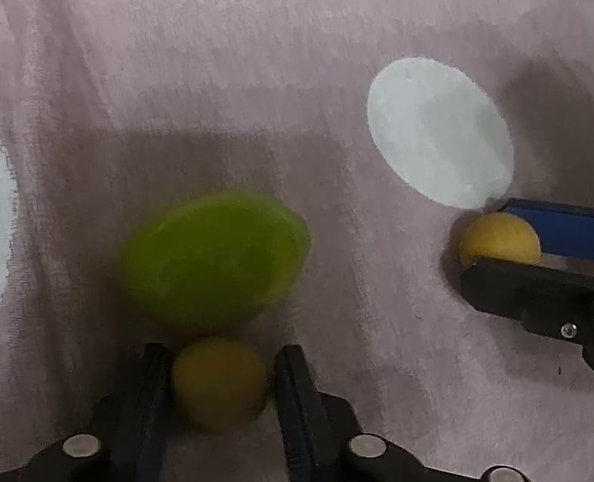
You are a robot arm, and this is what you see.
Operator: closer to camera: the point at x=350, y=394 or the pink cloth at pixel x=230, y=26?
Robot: the point at x=350, y=394
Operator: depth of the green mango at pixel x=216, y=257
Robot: 4.2in
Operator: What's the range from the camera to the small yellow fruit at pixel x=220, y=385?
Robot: 4.0in
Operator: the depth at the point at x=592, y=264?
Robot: 6.0in
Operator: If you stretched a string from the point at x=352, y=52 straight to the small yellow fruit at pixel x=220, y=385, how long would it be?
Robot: 5.6in
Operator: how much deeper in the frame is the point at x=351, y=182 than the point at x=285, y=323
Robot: 1.0in
